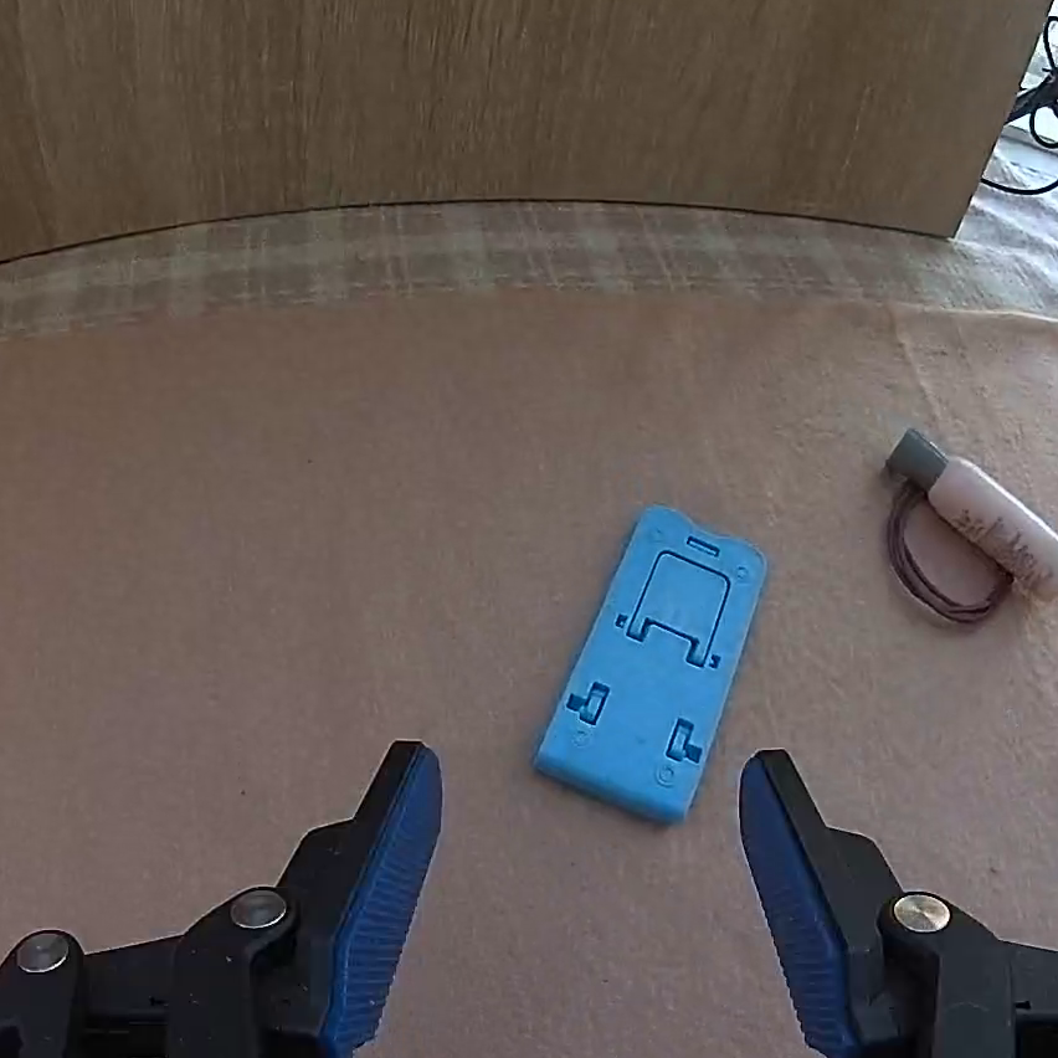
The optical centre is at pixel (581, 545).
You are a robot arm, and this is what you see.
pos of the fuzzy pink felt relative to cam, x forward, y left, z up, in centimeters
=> (15.9, 12.4, -2.2)
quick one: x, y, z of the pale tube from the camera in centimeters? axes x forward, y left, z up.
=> (21.2, -12.2, 0.9)
